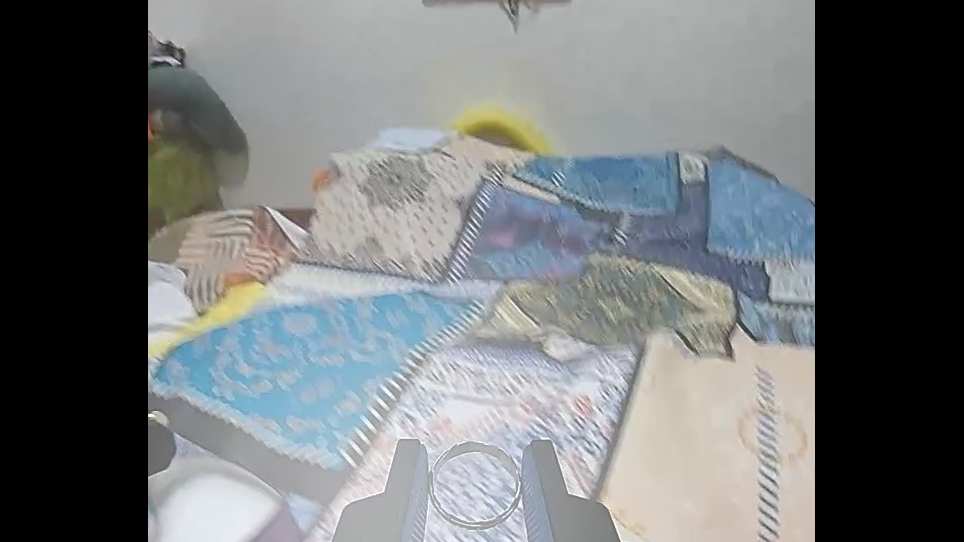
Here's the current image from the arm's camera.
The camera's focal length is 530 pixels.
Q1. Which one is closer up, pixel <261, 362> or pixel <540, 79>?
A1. pixel <261, 362>

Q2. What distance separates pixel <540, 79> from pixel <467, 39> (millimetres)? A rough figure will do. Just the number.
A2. 241

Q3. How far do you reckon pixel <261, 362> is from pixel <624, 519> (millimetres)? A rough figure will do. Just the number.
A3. 313

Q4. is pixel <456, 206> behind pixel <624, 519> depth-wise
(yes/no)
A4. yes

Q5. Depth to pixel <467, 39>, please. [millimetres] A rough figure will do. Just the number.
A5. 1455

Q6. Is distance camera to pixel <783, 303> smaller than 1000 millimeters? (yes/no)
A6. yes

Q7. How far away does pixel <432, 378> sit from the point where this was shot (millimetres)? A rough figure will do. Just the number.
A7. 399

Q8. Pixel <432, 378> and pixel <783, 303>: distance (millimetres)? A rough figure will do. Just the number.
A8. 413

